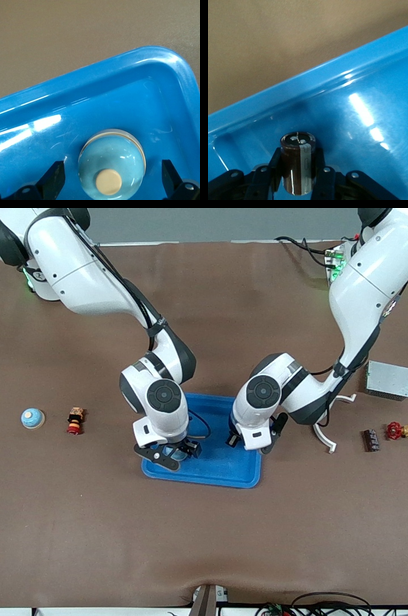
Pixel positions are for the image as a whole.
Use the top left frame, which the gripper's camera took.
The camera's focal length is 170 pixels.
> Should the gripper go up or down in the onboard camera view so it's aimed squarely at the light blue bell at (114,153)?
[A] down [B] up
B
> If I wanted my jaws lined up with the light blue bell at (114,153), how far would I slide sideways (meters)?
right by 0.003 metres
